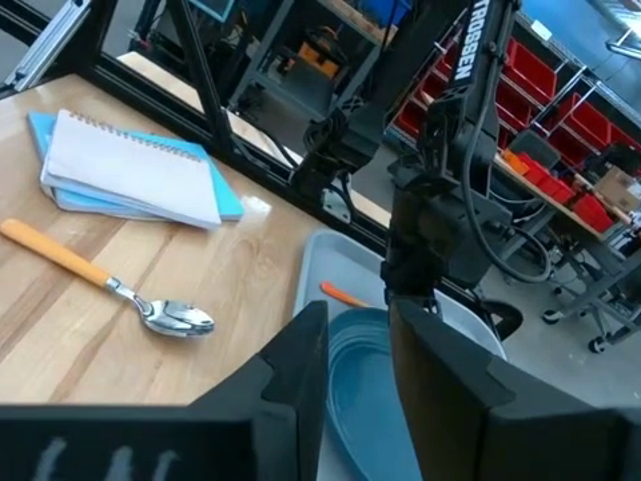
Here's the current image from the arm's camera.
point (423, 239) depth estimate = 43.9 centimetres
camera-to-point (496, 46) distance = 43.0 centimetres
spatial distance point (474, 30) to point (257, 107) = 258.6 centimetres
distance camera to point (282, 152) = 72.6 centimetres
